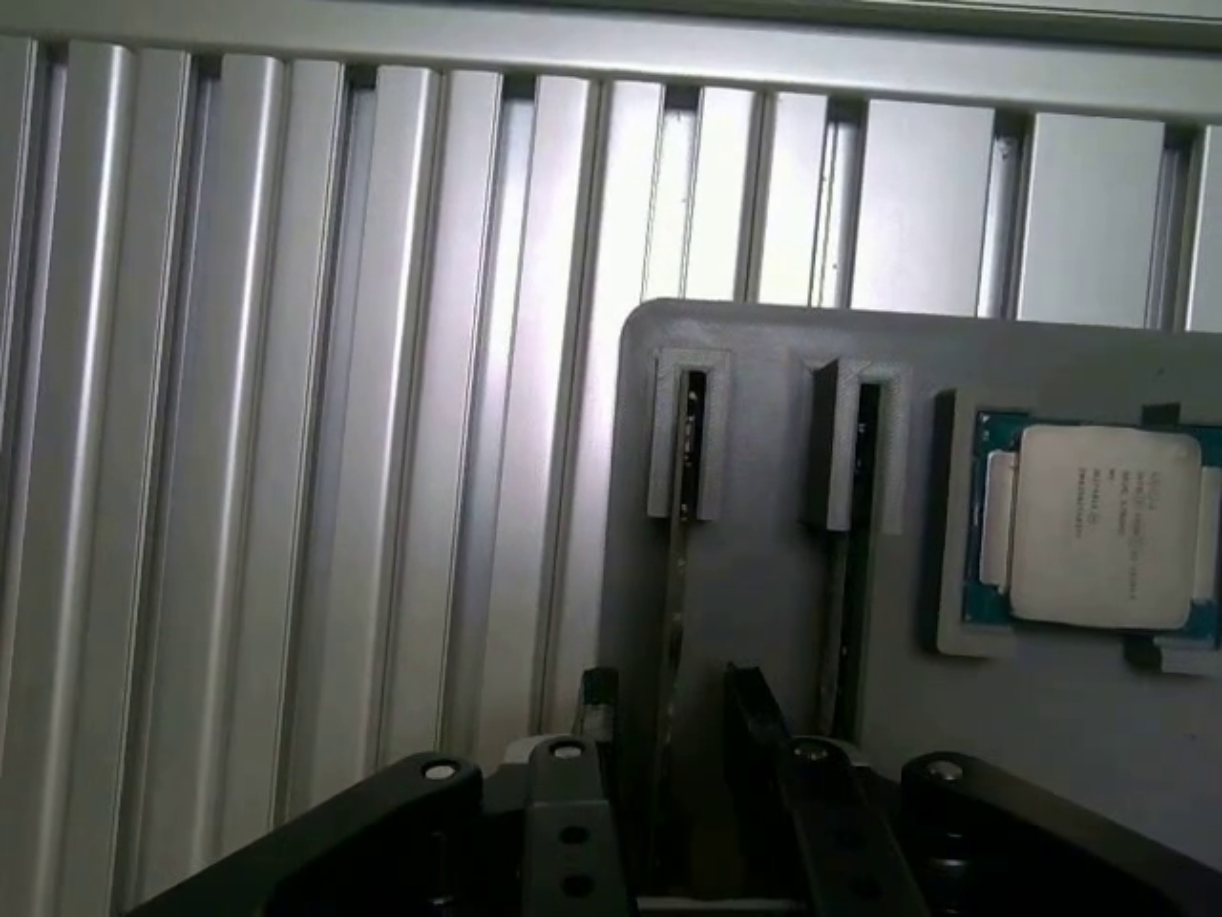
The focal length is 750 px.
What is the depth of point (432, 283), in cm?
18.7
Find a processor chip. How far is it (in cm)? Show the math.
Position in the image: (1104, 495)
Endpoints: (1098, 627), (1111, 429)
Size in pixels = √((1111 - 1098)² + (627 - 429)²) = 198 px
Actual size ≈ 4.2 cm
Distance from the camera = focal length × actual size / size in pixels = 750 × 4.2 / 198 = 15.9 cm
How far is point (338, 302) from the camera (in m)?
0.189
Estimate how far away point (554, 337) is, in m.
0.185
